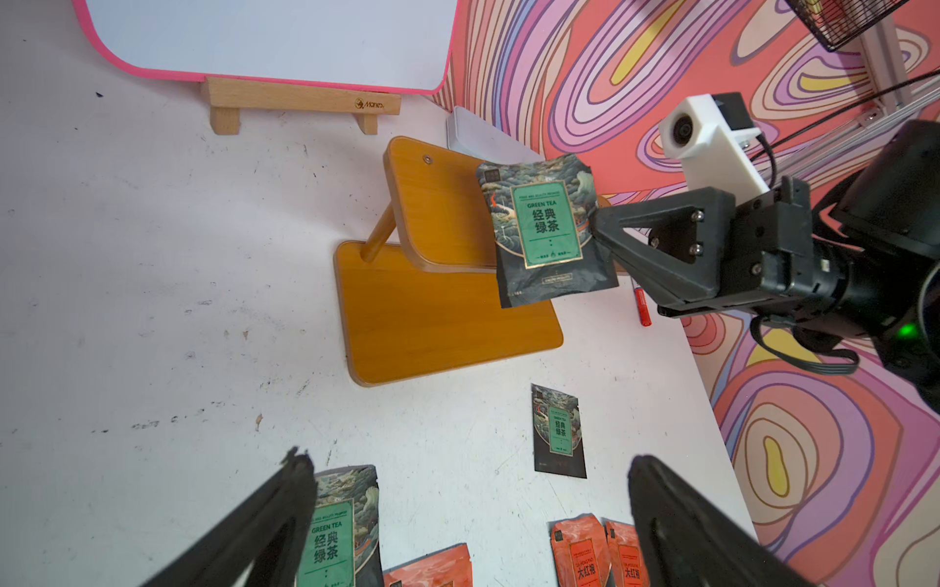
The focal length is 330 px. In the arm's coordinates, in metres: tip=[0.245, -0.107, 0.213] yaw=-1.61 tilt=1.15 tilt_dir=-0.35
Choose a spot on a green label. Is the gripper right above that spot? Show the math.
Green label: at (540, 200)
Where the gripper would land: (311, 500)
Error right in the picture ≈ 0.056 m
Error up in the picture ≈ 0.147 m
Picture right, in the arm's axes = (cos(yaw), sin(yaw)) = (cos(-1.61), sin(-1.61)) = (-0.039, -0.999)
Picture up, in the arm's axes = (-sin(yaw), cos(yaw)) = (0.999, -0.039)
Move = error right × picture right + error up × picture up = 0.056 × (-0.039, -0.999) + 0.147 × (0.999, -0.039) = (0.145, -0.062) m
Target = tip + move = (0.245, -0.107) + (0.145, -0.062) = (0.390, -0.169) m
Distance to move = √(0.145² + (-0.062)²) = 0.158 m
Lined up (within 0.02 m)? 0.158 ≥ 0.02, so no
